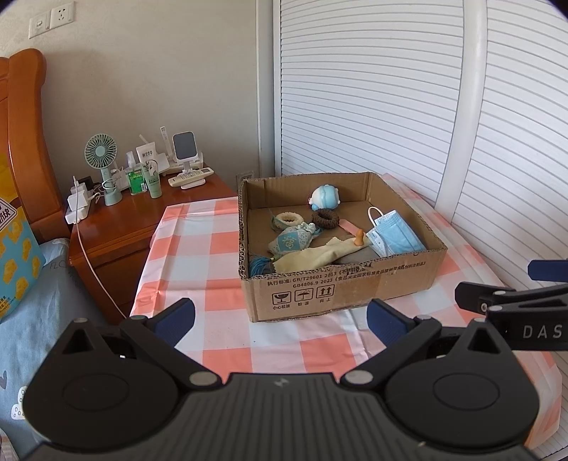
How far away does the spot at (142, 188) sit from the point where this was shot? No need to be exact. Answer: about 70 cm
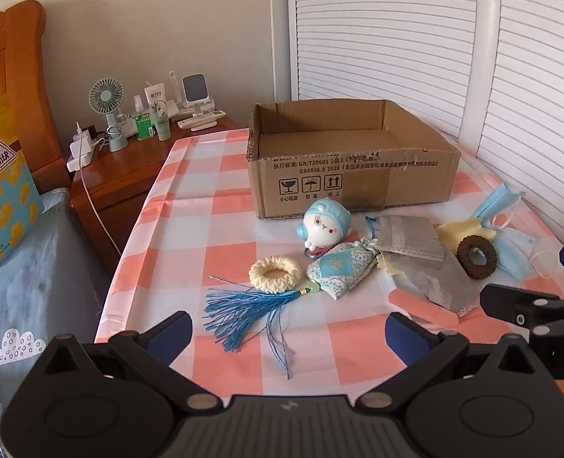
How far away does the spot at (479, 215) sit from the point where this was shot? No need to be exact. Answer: about 27 cm
